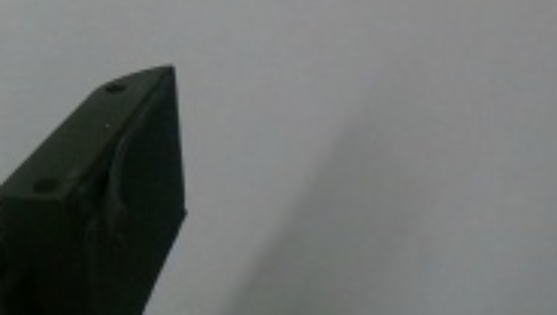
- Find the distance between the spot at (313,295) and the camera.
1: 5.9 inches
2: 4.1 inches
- 1
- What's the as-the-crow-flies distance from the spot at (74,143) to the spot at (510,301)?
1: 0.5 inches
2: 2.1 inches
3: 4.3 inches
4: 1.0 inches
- 3
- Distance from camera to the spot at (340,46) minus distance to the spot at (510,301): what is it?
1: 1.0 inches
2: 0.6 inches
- 1
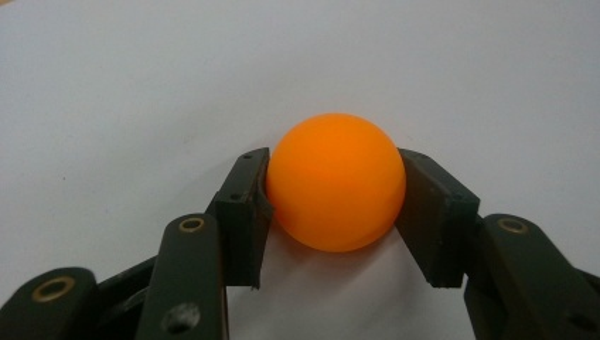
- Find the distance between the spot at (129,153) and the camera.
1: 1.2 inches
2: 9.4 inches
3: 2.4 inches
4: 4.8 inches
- 4
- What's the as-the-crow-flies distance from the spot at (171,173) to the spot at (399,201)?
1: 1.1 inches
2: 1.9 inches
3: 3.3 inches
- 3
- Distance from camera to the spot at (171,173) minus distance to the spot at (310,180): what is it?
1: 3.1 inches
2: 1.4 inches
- 2
